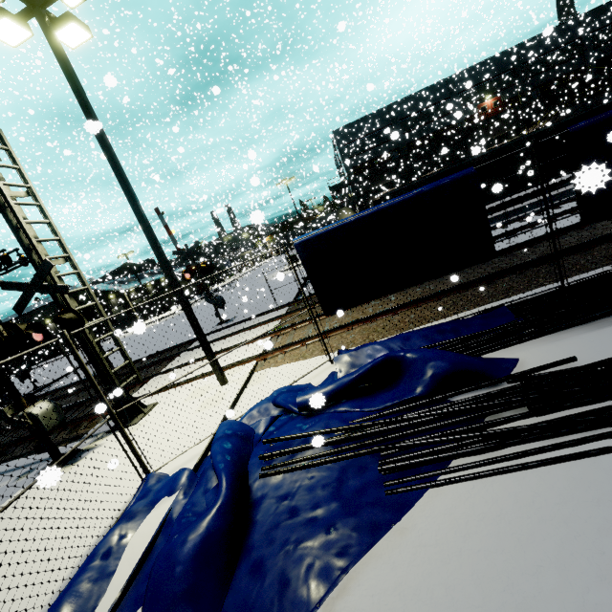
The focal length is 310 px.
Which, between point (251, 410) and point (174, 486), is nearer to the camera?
point (174, 486)

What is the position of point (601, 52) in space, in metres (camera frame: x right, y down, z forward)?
(36.99, -31.74, 38.25)

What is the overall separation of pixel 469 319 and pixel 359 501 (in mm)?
4570

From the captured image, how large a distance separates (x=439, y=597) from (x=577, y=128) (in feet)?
25.4

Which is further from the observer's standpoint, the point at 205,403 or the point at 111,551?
the point at 205,403

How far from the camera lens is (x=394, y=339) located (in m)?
6.64

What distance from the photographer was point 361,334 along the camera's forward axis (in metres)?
8.55

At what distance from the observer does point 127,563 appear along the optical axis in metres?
3.99

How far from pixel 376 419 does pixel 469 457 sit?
1.49 meters

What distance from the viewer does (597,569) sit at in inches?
93.3

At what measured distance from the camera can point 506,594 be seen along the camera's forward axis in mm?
2436

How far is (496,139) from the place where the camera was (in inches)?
1604

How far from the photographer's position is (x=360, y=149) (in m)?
44.1

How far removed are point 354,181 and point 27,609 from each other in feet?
157

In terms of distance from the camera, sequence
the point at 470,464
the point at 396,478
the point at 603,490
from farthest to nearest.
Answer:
the point at 396,478 > the point at 470,464 > the point at 603,490

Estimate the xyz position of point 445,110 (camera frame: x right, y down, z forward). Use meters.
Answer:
(18.98, -26.68, 41.75)

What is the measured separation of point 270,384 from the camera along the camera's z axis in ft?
26.1

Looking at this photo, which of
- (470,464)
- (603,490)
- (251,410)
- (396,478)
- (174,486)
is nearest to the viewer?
(603,490)

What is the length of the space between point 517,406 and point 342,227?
176 inches

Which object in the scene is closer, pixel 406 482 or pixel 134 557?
pixel 406 482

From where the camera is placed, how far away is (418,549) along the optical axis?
117 inches

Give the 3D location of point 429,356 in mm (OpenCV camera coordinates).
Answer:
(2077, 842, 5133)

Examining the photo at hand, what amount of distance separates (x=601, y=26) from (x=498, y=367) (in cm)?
5859
